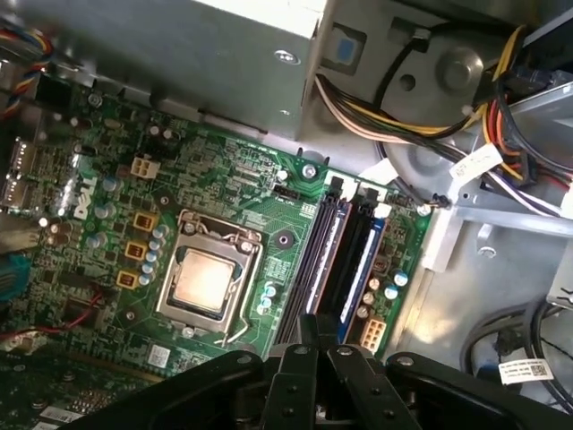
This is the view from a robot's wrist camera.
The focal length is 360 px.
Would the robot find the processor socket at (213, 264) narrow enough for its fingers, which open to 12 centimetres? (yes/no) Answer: yes
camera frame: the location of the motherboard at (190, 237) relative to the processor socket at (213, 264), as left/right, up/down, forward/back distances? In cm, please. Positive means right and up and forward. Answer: (-1.4, +1.6, +0.0)
